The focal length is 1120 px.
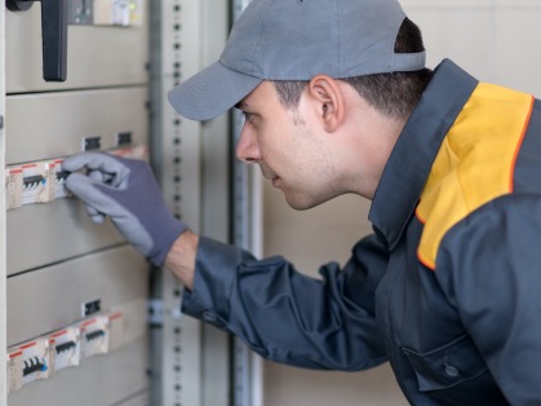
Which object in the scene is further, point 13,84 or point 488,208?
point 13,84

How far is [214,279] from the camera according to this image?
1.92 meters

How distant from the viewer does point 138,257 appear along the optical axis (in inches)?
83.5

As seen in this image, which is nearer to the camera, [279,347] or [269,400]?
[279,347]

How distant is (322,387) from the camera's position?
7.99ft

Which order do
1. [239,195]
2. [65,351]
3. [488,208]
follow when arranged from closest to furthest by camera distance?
[488,208]
[65,351]
[239,195]

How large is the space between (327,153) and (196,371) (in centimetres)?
83

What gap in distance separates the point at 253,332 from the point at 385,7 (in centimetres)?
66

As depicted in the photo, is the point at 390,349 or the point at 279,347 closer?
the point at 390,349

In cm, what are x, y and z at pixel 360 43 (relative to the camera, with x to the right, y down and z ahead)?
(12, -21, 148)

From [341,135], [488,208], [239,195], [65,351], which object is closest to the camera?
[488,208]

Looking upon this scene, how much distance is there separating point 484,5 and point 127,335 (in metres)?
0.95

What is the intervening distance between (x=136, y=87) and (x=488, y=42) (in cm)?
70

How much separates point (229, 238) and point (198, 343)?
215 mm

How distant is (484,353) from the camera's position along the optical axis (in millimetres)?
1241

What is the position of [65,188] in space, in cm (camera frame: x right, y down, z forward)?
(-33, -2, 182)

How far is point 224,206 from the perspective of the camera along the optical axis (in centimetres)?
220

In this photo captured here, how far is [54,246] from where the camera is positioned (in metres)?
1.81

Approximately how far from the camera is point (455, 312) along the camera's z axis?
130cm

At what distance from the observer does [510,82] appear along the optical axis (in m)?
2.22

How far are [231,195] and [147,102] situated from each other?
244 millimetres

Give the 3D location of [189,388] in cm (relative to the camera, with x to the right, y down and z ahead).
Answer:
(-16, 37, 221)

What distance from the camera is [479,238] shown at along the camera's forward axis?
1.20 meters
